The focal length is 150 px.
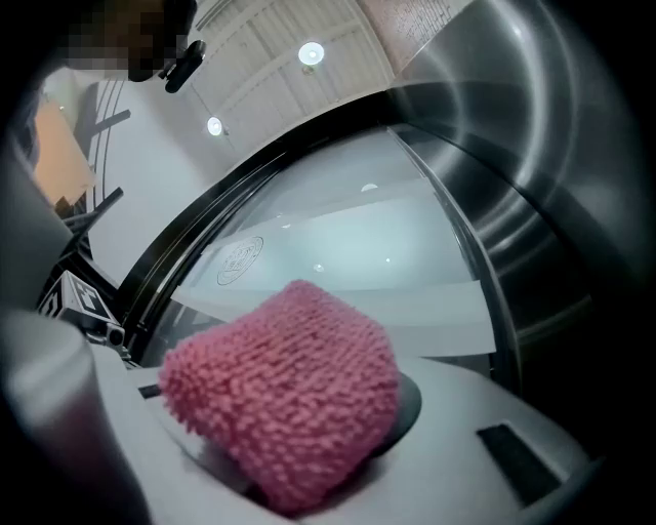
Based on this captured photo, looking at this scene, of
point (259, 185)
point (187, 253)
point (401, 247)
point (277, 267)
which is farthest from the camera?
point (259, 185)

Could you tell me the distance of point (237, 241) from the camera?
0.36m

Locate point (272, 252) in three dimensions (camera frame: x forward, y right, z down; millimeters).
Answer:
(194, -72, -12)

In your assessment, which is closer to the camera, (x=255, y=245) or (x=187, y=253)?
(x=255, y=245)

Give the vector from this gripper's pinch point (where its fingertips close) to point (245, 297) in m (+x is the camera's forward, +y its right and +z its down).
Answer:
(0.045, -0.080, -0.014)

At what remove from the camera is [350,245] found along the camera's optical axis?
5.66 inches

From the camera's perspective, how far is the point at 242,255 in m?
0.28

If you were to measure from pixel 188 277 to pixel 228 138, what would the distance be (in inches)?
225.19

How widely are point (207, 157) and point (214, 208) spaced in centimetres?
556.3

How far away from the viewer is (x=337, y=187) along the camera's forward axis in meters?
0.25

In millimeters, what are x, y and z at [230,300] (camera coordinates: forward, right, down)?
(158, -112, 45)

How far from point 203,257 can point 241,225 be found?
178 millimetres

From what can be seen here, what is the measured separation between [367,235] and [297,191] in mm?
336

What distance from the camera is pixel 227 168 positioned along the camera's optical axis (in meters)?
4.32

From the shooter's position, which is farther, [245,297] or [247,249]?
[247,249]

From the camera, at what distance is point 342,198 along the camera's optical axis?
0.20 meters

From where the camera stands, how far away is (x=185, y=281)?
394 millimetres

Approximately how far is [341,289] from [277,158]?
3.515 ft

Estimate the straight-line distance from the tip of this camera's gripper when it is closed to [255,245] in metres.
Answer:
0.23

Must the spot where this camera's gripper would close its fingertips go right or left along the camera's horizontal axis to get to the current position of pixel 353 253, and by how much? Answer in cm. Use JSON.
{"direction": "right", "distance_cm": 3.0}

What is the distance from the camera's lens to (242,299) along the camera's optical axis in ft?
0.50

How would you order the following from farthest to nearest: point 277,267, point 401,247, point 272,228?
point 272,228 → point 277,267 → point 401,247

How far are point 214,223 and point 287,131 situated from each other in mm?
964

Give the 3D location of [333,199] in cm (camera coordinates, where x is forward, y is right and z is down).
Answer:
(21.5, 0.9, -9.1)

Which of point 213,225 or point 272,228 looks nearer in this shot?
point 272,228

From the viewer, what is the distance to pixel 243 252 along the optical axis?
291 mm
